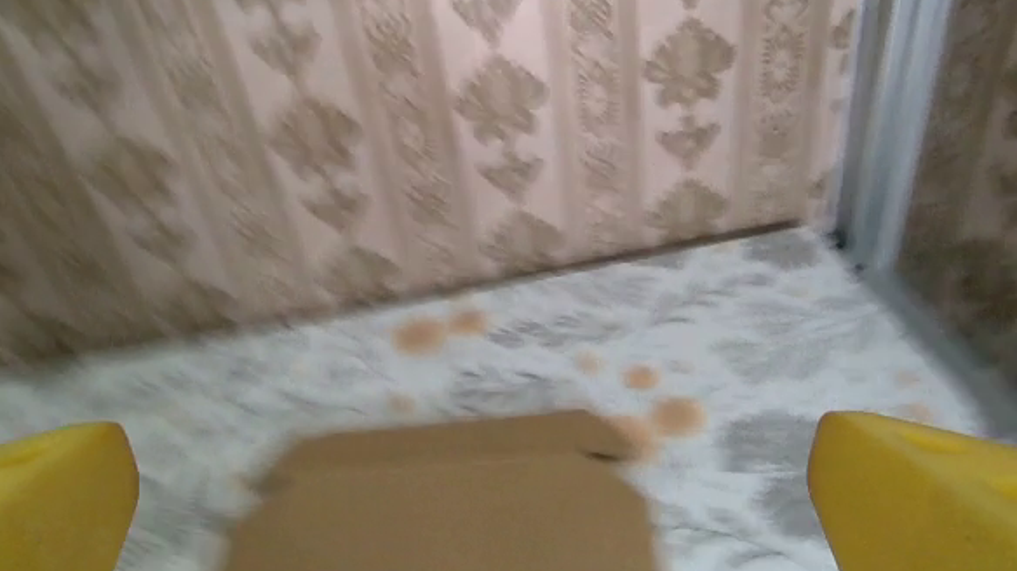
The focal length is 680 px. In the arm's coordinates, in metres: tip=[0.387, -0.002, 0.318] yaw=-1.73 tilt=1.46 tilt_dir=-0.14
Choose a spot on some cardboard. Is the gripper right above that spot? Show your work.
Cardboard: at (478, 514)
Going straight down, the gripper lands: below the picture
Gap right in the picture ≈ -0.050 m
Gap up in the picture ≈ 0.180 m
Picture right, in the arm's axes = (cos(yaw), sin(yaw)) = (cos(-1.73), sin(-1.73)) = (-0.159, -0.987)
Picture up, in the arm's axes = (-sin(yaw), cos(yaw)) = (0.987, -0.159)
Move = gap right × picture right + gap up × picture up = -0.050 × (-0.159, -0.987) + 0.180 × (0.987, -0.159) = (0.186, 0.021) m
Target = tip + move = (0.387, -0.002) + (0.186, 0.021) = (0.573, 0.019) m
Distance to move = √(0.186² + 0.021²) = 0.187 m
Lined up (within 0.02 m)? 0.187 ≥ 0.02, so no
